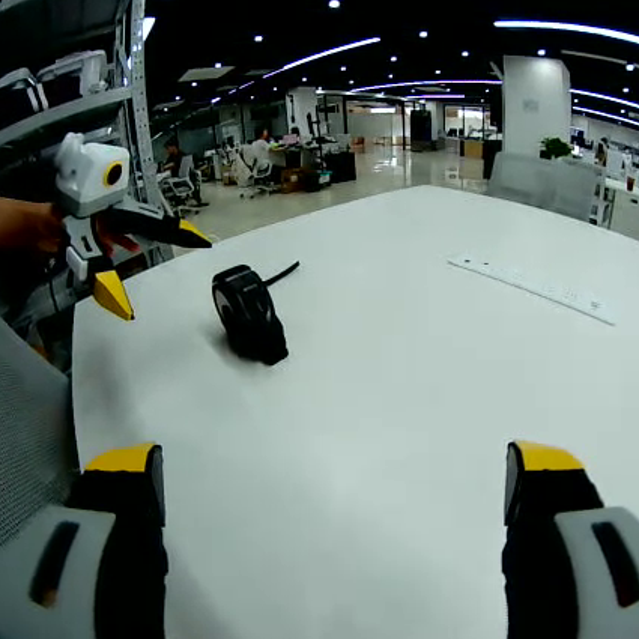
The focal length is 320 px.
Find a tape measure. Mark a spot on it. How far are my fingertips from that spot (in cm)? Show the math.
Where the fingertips would meet: pixel (348, 443), depth ≈ 12.5 cm
Tape measure: pixel (250, 313), depth ≈ 30.4 cm
Ahead = object depth − fingertip depth = 30.4 − 12.5 = 17.9 cm
Right of the fingertips ≈ -9.1 cm
Down from the fingertips ≈ -4.7 cm
Distance = √(ahead² + right² + down²) = √(17.9² + (-9.1)² + (-4.7)²) = 20.6 cm
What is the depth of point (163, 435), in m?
0.234
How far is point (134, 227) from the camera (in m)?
0.279
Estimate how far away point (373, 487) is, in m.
0.194
